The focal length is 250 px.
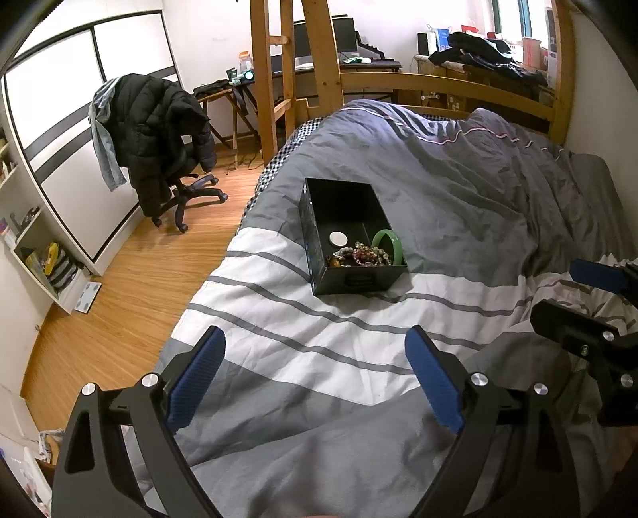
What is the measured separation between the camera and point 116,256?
1424mm

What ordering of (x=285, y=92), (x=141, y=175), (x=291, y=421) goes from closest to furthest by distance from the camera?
(x=291, y=421), (x=285, y=92), (x=141, y=175)

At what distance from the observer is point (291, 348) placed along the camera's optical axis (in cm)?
28.3

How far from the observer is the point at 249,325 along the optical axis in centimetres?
28.0

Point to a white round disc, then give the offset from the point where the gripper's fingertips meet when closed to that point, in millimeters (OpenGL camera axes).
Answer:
(338, 239), offset (35, 77, -271)

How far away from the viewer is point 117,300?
113.8 cm

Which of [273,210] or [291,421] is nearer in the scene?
[291,421]

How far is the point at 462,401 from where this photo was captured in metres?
0.062

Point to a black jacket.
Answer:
(160, 132)

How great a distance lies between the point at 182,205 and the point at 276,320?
1521mm

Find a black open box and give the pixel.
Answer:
(319, 223)

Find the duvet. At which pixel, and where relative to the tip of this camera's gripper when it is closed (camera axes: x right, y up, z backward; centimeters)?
[459, 191], offset (30.5, 19.3, -31.8)

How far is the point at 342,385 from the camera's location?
266mm

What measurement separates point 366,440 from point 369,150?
0.558 metres

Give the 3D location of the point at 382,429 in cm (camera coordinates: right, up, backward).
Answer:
(5.2, -13.0, -15.8)

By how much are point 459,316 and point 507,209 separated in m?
0.291

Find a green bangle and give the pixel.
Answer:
(388, 245)

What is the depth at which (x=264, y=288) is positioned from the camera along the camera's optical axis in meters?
0.315

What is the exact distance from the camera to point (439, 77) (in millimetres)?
654

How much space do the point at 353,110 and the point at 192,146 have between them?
1100mm

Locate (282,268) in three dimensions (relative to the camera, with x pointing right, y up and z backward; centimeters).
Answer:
(-4.7, -0.5, -33.8)

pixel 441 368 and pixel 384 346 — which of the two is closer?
pixel 441 368
